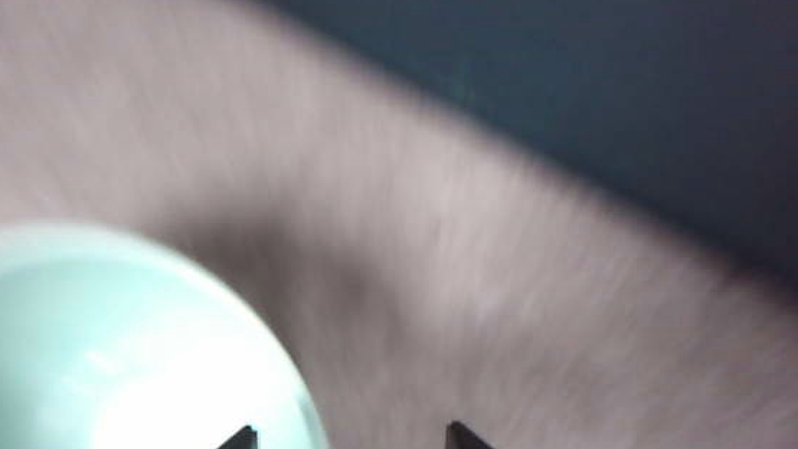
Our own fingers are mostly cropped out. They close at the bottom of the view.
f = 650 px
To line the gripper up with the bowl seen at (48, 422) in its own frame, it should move 3.4 inches to the left and 1.2 inches down.
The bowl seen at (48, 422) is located 4.3 inches from the end effector's fingertips.
